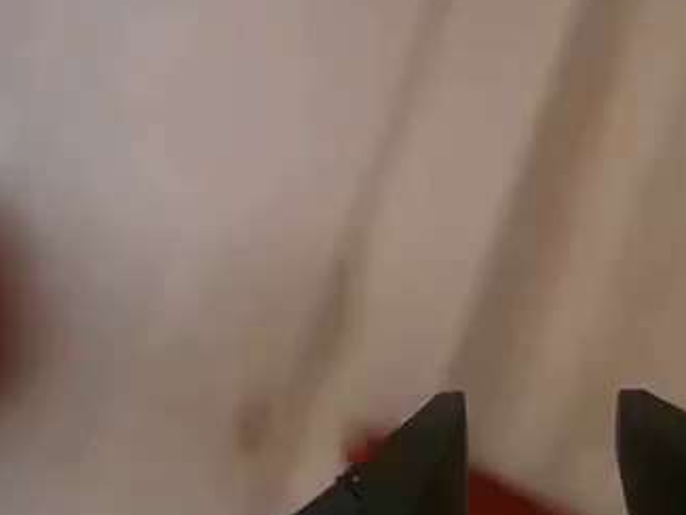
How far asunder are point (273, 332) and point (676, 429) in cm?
15.6

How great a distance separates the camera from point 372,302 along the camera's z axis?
22.5 cm

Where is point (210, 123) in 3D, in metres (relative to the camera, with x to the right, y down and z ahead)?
(-0.038, -0.040, 0.220)

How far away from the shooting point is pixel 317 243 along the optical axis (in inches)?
8.78

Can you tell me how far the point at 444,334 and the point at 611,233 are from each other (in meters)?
0.071

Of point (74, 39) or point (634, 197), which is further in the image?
point (634, 197)

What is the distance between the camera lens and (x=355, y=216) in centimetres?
22.4

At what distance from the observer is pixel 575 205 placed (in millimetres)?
233

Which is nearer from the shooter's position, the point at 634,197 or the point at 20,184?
the point at 20,184

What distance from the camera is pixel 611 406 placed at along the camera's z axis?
23.5 centimetres

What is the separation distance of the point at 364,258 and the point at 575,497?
116 mm

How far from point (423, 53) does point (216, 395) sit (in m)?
0.127

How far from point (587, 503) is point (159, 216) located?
6.90 inches

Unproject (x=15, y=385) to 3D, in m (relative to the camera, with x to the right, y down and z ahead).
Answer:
(-0.092, 0.037, 0.213)

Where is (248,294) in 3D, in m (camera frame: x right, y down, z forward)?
(-0.028, 0.012, 0.221)

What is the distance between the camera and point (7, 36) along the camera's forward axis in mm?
214

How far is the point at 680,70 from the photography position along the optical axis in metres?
0.238

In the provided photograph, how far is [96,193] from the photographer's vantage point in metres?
0.216

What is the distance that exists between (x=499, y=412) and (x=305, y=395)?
6.7cm

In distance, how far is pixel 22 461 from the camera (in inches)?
8.40
